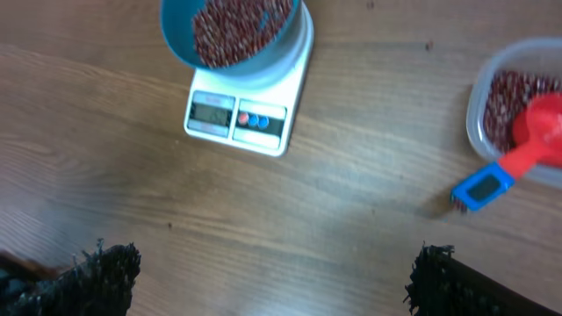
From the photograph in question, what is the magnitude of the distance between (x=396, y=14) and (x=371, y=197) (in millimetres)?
230

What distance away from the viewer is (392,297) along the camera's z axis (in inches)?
12.54

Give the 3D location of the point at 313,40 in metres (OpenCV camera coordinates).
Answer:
(0.047, -0.156, 0.382)

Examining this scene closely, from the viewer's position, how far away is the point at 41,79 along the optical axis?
0.532 meters

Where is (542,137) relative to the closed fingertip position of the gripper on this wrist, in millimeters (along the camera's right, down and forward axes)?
(222, -51, 143)

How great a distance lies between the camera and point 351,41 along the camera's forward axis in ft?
1.204

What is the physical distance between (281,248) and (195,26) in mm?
307

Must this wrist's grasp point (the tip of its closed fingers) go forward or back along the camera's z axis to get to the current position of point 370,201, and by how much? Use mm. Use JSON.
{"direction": "forward", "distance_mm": 243}

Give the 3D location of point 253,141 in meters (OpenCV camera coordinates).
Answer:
(-0.033, -0.020, 0.373)

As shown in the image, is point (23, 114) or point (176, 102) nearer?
point (176, 102)

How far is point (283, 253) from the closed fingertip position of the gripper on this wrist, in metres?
0.279

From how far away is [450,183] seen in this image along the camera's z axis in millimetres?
315

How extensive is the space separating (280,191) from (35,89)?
1.705 feet

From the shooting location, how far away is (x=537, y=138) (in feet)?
0.782

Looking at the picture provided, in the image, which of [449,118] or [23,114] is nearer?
[449,118]

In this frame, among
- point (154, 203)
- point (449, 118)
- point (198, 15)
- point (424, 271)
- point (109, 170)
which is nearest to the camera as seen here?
point (424, 271)

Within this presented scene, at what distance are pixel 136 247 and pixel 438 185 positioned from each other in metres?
0.411

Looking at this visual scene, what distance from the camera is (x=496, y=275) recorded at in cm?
29.3

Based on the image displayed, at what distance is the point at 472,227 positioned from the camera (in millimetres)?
304

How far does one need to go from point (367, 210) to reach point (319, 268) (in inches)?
3.60

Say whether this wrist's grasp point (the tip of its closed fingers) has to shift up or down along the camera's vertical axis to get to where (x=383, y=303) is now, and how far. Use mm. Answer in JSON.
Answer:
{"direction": "down", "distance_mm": 131}

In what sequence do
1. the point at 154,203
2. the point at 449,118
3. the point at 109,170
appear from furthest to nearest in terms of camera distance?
1. the point at 109,170
2. the point at 154,203
3. the point at 449,118

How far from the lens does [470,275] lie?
7.1cm

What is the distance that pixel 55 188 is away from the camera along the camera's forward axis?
48.8 cm

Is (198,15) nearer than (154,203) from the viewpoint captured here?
Yes

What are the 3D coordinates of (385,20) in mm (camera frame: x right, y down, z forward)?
(134, -172, 358)

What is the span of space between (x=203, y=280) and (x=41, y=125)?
42.0 centimetres
